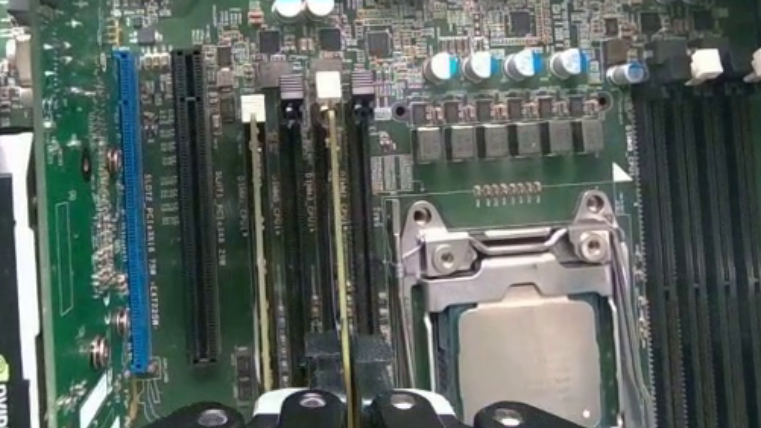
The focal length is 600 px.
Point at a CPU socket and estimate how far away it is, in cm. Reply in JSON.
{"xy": [523, 317], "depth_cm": 18.0}
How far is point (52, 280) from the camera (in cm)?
10.9
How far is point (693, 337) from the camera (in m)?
0.19
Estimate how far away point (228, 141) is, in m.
0.18
